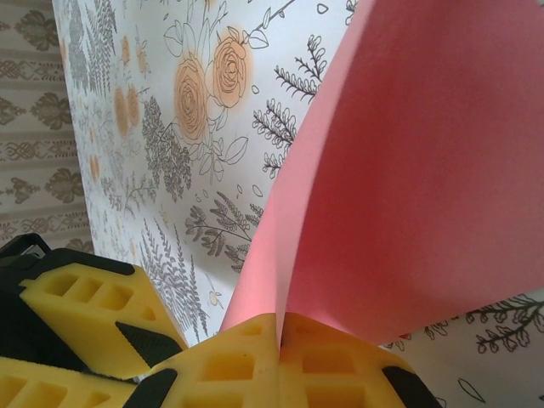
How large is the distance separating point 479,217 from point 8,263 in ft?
0.529

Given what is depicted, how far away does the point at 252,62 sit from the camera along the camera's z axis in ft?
0.382

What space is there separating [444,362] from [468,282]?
0.022 metres

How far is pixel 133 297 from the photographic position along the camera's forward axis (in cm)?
12.2

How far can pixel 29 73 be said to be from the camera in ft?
1.940

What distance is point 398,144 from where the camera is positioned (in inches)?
2.83

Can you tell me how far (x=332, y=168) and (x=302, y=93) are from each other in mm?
30

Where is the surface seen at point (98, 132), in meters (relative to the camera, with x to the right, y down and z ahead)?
(-0.203, -0.082, 0.380)

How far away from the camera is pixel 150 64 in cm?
20.1

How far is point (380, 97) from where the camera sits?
71mm

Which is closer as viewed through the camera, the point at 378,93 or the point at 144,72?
the point at 378,93

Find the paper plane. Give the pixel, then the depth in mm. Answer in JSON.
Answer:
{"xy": [409, 170], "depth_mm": 72}

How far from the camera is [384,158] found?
0.245 feet

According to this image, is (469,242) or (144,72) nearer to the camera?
(469,242)

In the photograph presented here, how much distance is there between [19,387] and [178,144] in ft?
0.416

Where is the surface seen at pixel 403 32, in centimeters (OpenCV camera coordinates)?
(2.5, -3.4, 6.5)

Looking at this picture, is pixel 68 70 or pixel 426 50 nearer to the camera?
pixel 426 50

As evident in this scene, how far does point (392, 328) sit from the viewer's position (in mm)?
84
